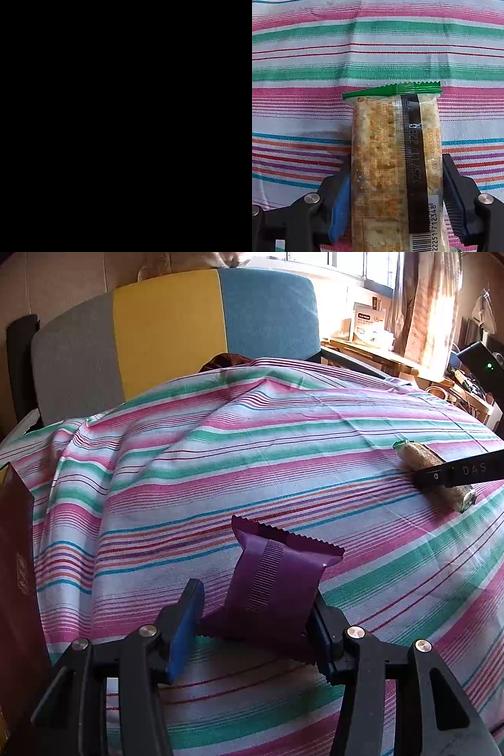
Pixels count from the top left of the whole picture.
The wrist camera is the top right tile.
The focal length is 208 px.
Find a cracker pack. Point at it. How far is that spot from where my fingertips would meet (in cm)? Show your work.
Where the fingertips would meet: at (399, 161), depth ≈ 12.9 cm
Cracker pack: at (395, 172), depth ≈ 9.8 cm
Ahead = object depth - fingertip depth = 9.8 - 12.9 = -3.1 cm
Right of the fingertips ≈ -0.2 cm
Down from the fingertips ≈ -0.3 cm
Straight-line distance = √(ahead² + right² + down²) = √((-3.1)² + (-0.2)² + (-0.3)²) = 3.1 cm
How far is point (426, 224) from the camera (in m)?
0.088
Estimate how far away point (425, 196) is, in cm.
9.4
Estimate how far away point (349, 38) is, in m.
0.164
